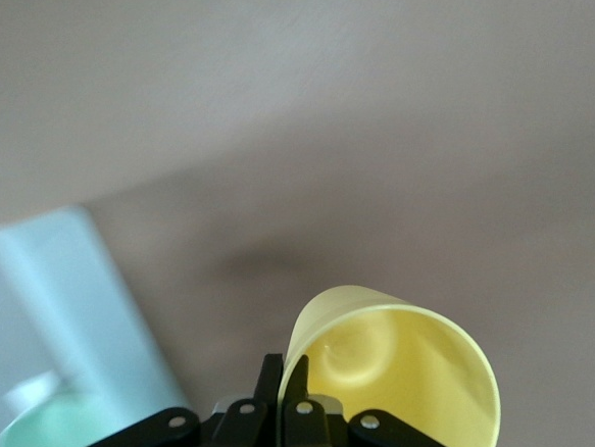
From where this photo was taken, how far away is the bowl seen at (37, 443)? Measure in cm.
About 29.6 cm from the camera.

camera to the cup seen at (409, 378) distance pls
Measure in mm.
It's roughly 190 mm from the lens.

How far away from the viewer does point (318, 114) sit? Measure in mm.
It's about 309 mm away.

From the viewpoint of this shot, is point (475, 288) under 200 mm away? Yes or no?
no

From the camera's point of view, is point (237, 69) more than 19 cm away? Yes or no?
yes

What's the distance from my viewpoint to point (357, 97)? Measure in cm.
The depth is 30.7 cm.

